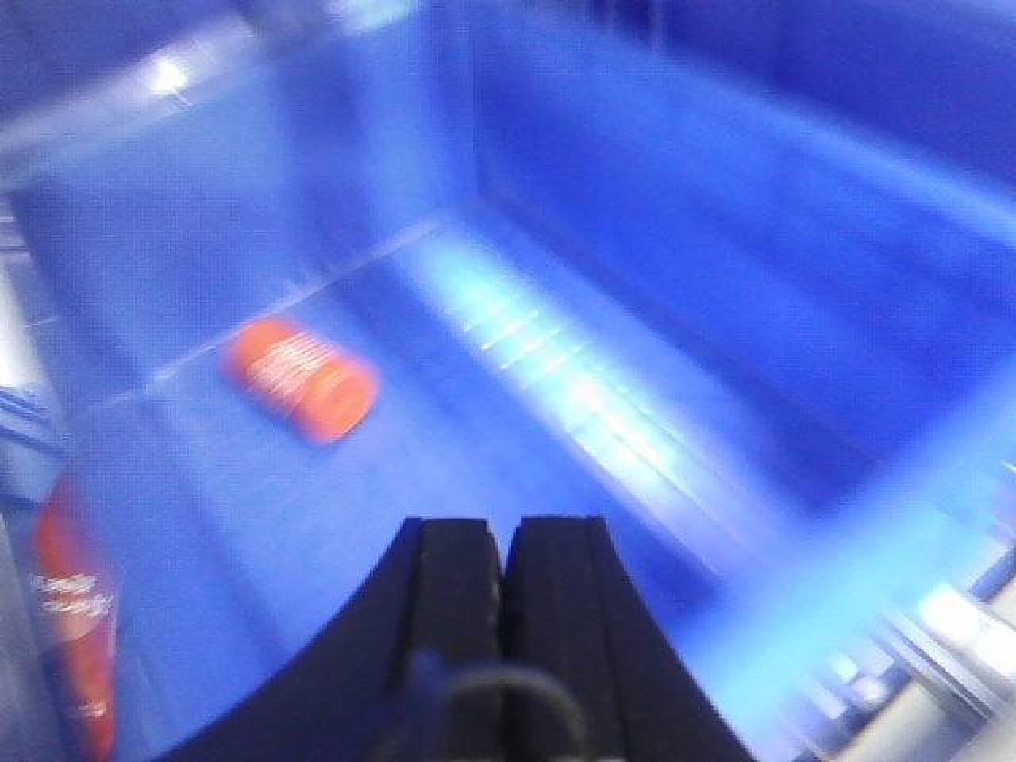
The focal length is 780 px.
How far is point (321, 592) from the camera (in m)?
0.41
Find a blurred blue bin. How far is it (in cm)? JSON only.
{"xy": [715, 238], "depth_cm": 42.5}
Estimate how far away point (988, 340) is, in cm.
30.5
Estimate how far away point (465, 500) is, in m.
0.42
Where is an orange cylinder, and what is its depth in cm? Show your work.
Location: (299, 380)
Opposite edges: (273, 408), (325, 342)
Size in pixels = √((325 - 273)² + (408 - 342)²) = 84 px
Real size ≈ 5.1 cm
Distance = focal length · real size / size in pixels = 780 · 5.1 / 84 = 47.4 cm
